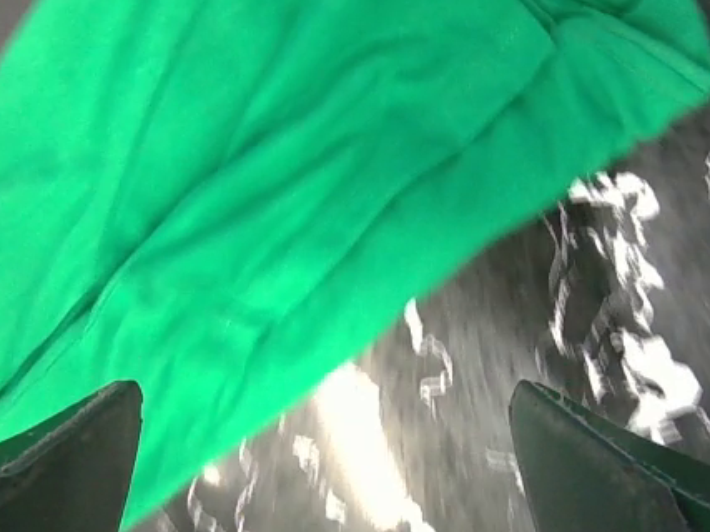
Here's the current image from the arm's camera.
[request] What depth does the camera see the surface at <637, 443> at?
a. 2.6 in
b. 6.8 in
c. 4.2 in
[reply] c
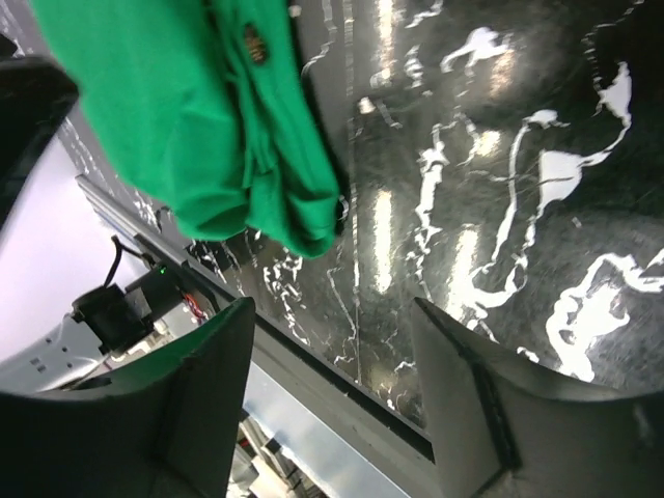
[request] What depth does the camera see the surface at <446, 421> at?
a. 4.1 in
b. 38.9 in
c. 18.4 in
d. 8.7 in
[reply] a
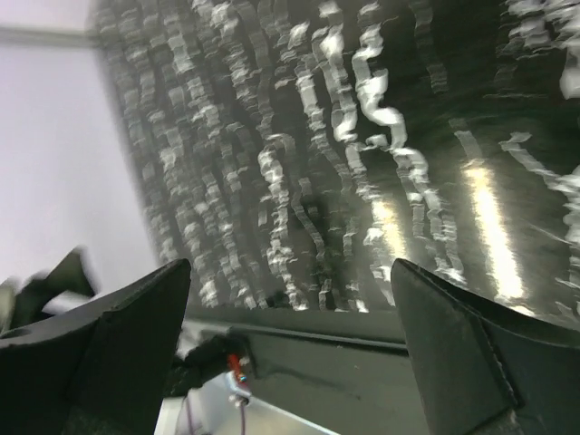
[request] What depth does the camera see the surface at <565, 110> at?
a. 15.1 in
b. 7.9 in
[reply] b
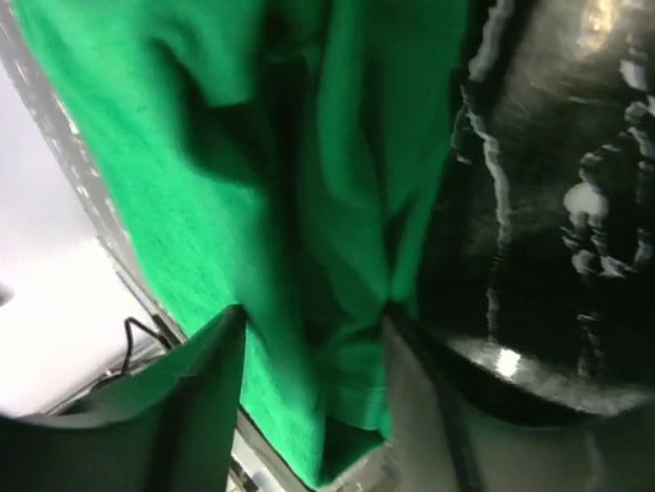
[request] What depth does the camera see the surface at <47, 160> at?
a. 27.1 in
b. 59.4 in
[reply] a
